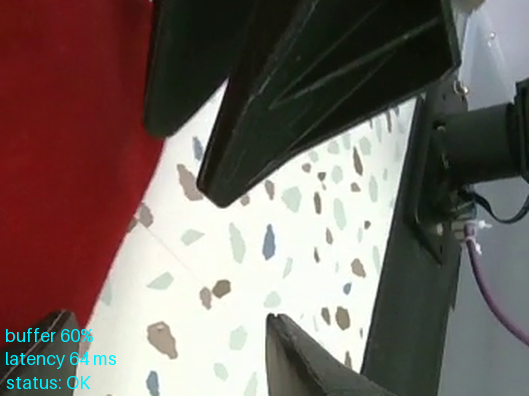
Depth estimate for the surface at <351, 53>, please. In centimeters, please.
Maybe 16.1 cm.
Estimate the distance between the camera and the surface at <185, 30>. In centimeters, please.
The depth is 18.1 cm.
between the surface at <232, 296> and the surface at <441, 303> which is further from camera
It's the surface at <441, 303>.
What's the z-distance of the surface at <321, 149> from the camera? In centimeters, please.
Close to 38.4 cm.
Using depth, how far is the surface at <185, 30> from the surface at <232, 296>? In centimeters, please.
14.6 cm
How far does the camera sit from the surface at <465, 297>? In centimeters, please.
Roughly 56.4 cm from the viewpoint.
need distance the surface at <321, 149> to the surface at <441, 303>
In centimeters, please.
roughly 20.2 cm
